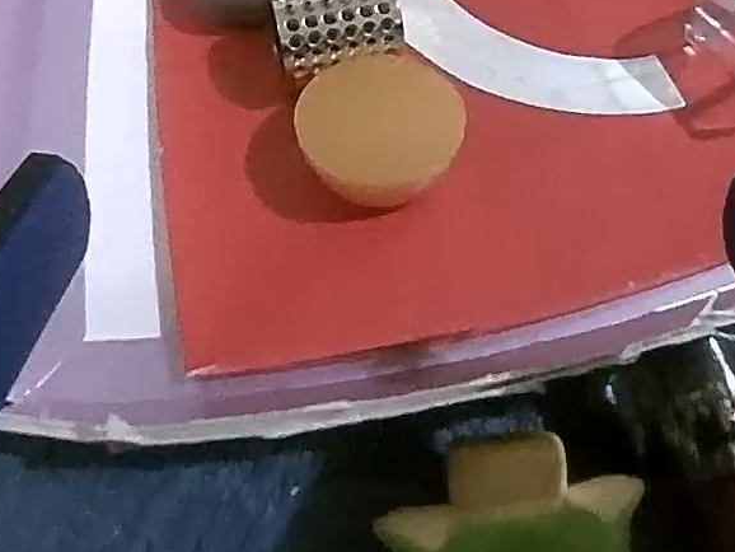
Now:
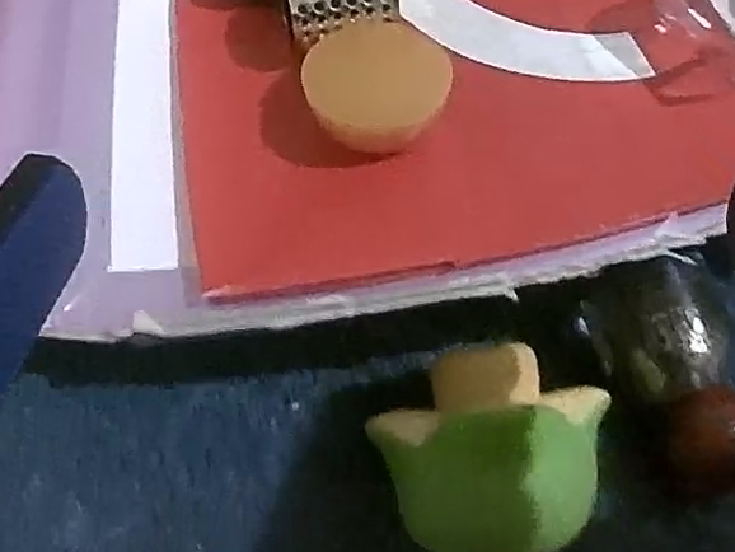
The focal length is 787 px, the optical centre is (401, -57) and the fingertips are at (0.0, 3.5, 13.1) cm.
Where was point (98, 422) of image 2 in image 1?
[78, 509]
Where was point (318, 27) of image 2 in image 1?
[313, 61]
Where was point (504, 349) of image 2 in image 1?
[527, 437]
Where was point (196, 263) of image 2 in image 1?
[179, 334]
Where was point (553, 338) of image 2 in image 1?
[578, 413]
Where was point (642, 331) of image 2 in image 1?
[680, 409]
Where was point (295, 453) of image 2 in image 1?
[295, 542]
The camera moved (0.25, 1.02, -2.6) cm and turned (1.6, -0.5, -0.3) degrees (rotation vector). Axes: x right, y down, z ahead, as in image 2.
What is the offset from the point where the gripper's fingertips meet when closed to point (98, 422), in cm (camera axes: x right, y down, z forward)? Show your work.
Same point in image 1: (78, 509)
Lens distortion: too large to triangulate
Depth ≈ 14.2 cm
Right of the camera ≈ -6.8 cm
Down from the camera ≈ 10.7 cm
From the fingertips = (right, down, depth) - fingertips = (-6.8, 10.7, 14.2) - (0.0, 3.5, 13.1) = (-6.8, 7.2, 1.1) cm
Between the fingers? no
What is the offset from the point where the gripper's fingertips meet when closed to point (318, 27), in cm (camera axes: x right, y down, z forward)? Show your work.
Same point in image 1: (313, 61)
Lens distortion: small
Without the rotation = (313, 61) rotated by (-1.6, 0.5, 0.3) degrees = (319, 83)
Disparity in y = 83 - 27 = 56 px
Pixels from centre = 83 - (-57) = 140 px
Depth = (focal length · move down - pixels from centre · move ahead) / disparity = (787 · 1.02 - 140 · (-2.6)) / 56 = (802.74 - (-364)) / 56 = 1166.74 / 56 = 20.8 cm
Right of the camera = (x - centre x) · depth / focal length = (318 - 401) · 20.8 / 787 = -2.2 cm
Down from the camera = (y - centre y) · depth / focal length = (27 - (-57)) · 20.8 / 787 = 2.2 cm
From the fingertips = (right, down, depth) - fingertips = (-2.2, 2.2, 20.8) - (0.0, 3.5, 13.1) = (-2.2, -1.3, 7.7) cm
Between the fingers? no
